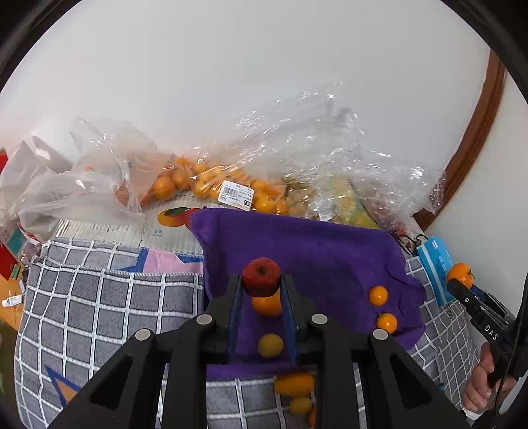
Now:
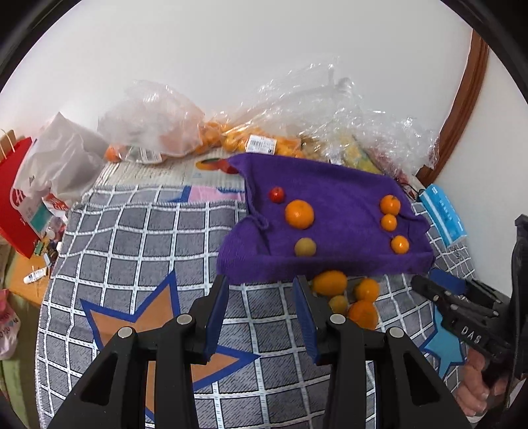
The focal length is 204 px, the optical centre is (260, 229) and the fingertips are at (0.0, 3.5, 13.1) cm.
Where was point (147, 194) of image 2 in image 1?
[100, 257]
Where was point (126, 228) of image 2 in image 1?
[79, 299]
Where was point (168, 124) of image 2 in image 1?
[120, 175]
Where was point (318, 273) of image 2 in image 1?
[282, 374]
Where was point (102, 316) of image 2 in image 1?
[66, 386]
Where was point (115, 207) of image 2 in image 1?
[70, 268]
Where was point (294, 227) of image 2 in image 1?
[261, 315]
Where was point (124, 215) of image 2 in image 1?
[77, 282]
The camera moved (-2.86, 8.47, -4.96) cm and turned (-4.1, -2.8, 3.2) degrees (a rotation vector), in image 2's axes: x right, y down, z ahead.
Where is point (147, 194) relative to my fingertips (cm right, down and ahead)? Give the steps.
In image 1: (100, 257)
Lens distortion: too large to triangulate
Estimated depth ≈ 26.8 cm
Right of the camera ≈ -16.9 cm
Down from the camera ≈ -5.2 cm
From the fingertips = (right, down, depth) − fingertips = (-16.9, -5.2, 26.8) − (0.0, 3.5, 13.1) = (-16.9, -8.7, 13.7) cm
Between the fingers? no
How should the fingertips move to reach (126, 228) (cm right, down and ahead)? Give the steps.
In image 1: (79, 299)
Lens distortion: too large to triangulate
Estimated depth ≈ 22.6 cm
Right of the camera ≈ -17.6 cm
Down from the camera ≈ -0.2 cm
From the fingertips = (right, down, depth) − fingertips = (-17.6, -0.2, 22.6) − (0.0, 3.5, 13.1) = (-17.6, -3.7, 9.5) cm
Between the fingers? no
